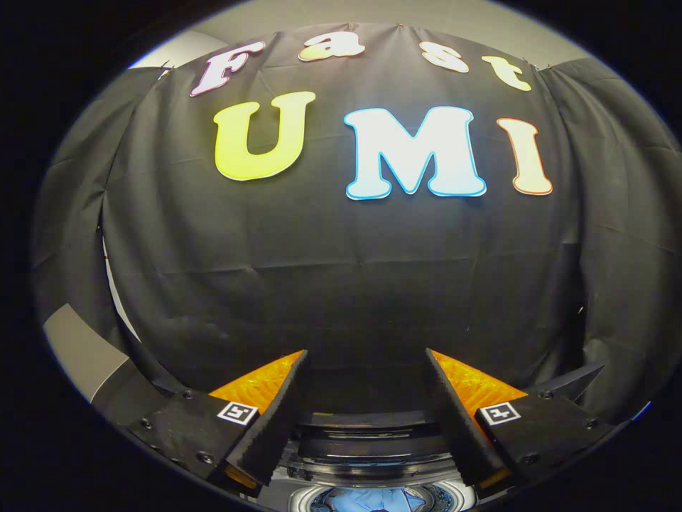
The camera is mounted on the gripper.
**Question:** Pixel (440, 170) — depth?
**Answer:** I'd estimate 19.5 inches.

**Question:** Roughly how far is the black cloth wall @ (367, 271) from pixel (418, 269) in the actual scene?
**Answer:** I'd say 5.0 inches.

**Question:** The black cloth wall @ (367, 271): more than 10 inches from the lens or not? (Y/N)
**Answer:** Y

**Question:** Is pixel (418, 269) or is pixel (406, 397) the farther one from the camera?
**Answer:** Looks like pixel (406, 397).

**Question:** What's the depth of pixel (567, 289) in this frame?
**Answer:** 18.6 inches or so.

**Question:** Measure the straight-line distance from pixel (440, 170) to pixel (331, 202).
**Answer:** Approximately 11.2 inches.

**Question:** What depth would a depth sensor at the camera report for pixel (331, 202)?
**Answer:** Maybe 22.1 inches.

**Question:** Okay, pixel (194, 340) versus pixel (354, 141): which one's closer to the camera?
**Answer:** Should be pixel (354, 141).

